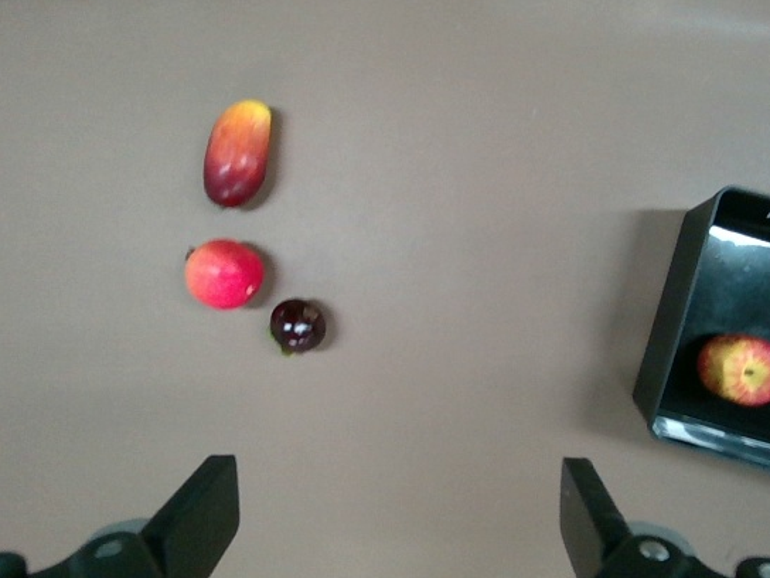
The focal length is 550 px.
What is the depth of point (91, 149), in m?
0.658
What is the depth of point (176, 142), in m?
0.647
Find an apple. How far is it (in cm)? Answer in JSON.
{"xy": [742, 367], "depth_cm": 52.6}
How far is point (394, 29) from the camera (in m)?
0.618
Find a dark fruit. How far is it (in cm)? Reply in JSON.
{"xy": [297, 322], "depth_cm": 58.4}
